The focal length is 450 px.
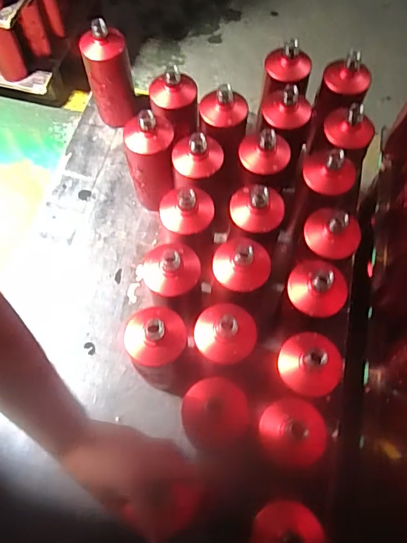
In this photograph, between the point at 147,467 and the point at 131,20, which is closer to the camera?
the point at 147,467

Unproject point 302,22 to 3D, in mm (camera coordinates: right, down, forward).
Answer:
(344, -861, 1556)

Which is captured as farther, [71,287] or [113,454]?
[71,287]

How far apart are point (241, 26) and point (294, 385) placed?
4.659ft

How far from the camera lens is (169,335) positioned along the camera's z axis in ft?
1.973

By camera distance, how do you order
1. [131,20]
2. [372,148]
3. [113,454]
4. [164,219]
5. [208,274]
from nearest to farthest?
[113,454]
[164,219]
[208,274]
[372,148]
[131,20]

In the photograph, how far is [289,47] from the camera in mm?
769

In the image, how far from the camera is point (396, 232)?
2.615ft

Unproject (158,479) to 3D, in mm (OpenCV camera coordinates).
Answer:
(-48, 224, 482)

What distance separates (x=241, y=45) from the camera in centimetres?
145.3

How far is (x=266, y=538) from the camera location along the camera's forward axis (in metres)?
0.501

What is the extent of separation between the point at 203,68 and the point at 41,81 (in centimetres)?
51.7

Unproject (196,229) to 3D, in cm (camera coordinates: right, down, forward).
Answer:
(-1.1, -6.3, 67.0)

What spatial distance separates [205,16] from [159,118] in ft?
3.434

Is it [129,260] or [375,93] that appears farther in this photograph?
[375,93]

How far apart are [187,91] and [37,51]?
0.770 m

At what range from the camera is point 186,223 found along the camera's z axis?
0.667 meters

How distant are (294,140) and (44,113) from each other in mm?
841

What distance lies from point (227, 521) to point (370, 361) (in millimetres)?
371

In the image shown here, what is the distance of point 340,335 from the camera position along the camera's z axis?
2.536ft

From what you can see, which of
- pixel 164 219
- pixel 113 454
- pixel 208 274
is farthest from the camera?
pixel 208 274

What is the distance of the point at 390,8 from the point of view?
4.958 feet

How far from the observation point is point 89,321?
0.782 meters
